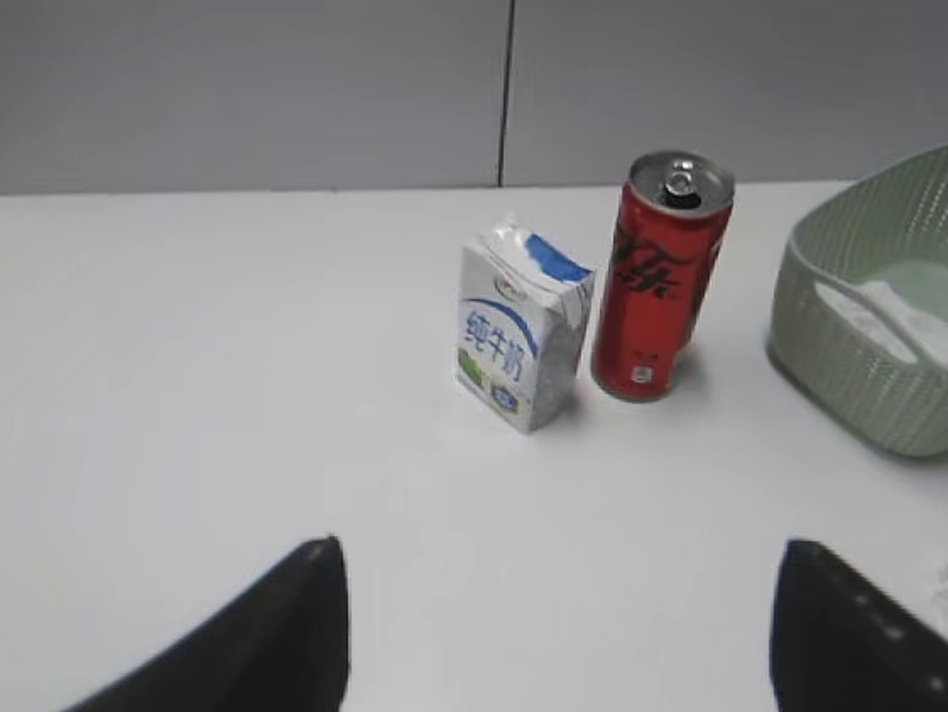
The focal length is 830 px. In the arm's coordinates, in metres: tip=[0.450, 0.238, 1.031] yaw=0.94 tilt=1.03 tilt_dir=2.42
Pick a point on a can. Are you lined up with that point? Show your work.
Can: pixel (678, 195)
Where the gripper would land, going straight down: below the picture
Offset right in the picture ≈ 0.082 m
Offset up in the picture ≈ 0.276 m
Picture right, in the arm's axes = (cos(yaw), sin(yaw)) = (cos(0.94), sin(0.94)) = (0.590, 0.808)
Picture up, in the arm's axes = (-sin(yaw), cos(yaw)) = (-0.808, 0.590)
Move = offset right · picture right + offset up · picture up = 0.082 · (0.590, 0.808) + 0.276 · (-0.808, 0.590) = (-0.175, 0.229) m
Target = tip + move = (0.450, 0.238) + (-0.175, 0.229) = (0.275, 0.467) m
Distance to move = √((-0.175)² + 0.229²) = 0.288 m
Lined up (within 0.02 m)? 0.288 ≥ 0.02, so no
